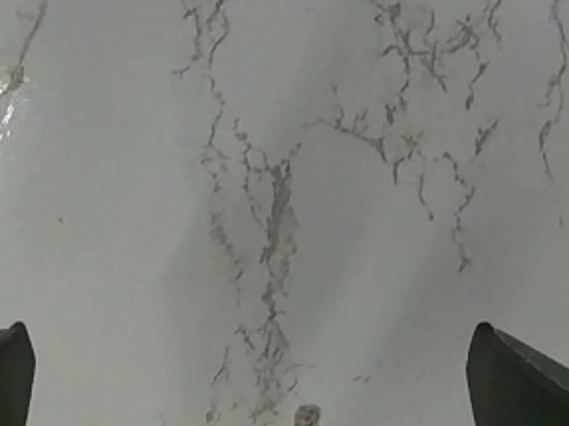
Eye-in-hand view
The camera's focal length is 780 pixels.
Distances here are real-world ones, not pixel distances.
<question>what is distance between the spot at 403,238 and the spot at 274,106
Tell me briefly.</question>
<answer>1.9in or so.</answer>
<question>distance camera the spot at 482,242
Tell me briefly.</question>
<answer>Roughly 8.2in.</answer>
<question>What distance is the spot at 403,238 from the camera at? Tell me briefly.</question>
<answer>The camera is 8.2in from the spot at 403,238.</answer>
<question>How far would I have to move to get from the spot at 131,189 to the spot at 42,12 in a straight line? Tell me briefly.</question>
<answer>The distance is about 2.0in.</answer>
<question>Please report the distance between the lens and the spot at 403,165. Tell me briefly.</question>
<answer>About 8.1in.</answer>
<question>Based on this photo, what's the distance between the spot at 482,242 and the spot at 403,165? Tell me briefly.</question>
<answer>Around 1.2in.</answer>
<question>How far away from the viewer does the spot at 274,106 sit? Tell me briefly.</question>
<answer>It's 8.0in away.</answer>
